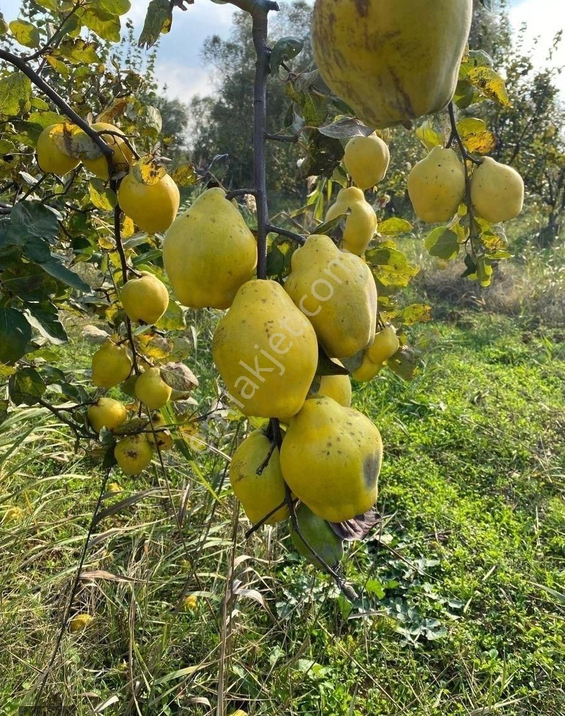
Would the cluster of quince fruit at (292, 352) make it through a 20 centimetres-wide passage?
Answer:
Yes
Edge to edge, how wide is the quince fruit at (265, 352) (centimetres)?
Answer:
8.1 centimetres
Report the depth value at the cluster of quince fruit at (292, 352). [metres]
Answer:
0.580 metres
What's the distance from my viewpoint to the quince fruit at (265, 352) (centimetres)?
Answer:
58.0 centimetres
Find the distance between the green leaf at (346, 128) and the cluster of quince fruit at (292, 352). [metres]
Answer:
0.236 metres
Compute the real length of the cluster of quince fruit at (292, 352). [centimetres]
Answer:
32.3 centimetres
